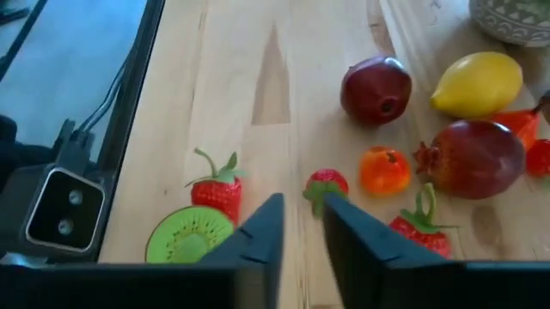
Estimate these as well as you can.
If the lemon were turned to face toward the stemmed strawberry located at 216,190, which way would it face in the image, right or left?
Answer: left
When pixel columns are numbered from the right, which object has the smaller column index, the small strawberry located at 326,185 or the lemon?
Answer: the lemon
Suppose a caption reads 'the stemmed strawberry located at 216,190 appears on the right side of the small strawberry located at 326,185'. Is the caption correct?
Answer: no
